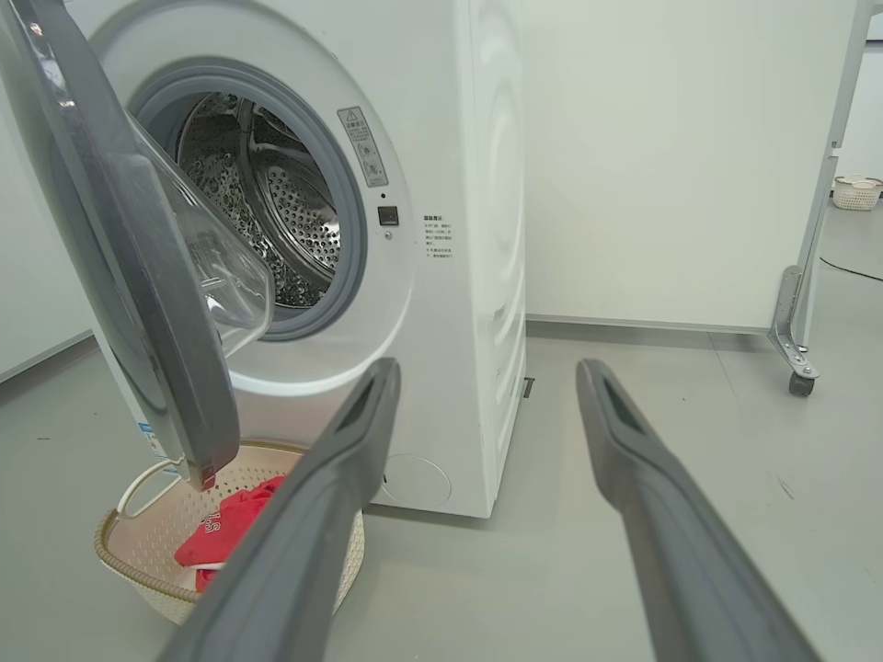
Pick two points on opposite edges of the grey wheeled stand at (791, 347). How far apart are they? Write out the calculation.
True span ≈ 25.2 cm
Edge pixels: (781, 279), (799, 394)
Span in pixels = √((799 − 781)² + (394 − 279)²) = 116 px
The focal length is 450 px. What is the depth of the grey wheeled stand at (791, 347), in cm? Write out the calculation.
Depth = focal length × true span / span in pixels = 450 × 25.2 / 116 = 97.8 cm
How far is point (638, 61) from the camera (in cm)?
85.7
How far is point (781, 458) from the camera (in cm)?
76.3
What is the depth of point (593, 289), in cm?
108.9
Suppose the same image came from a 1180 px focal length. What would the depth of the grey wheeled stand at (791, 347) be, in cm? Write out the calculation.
Depth = focal length × true span / span in pixels = 1180 × 25.2 / 116 = 256.3 cm
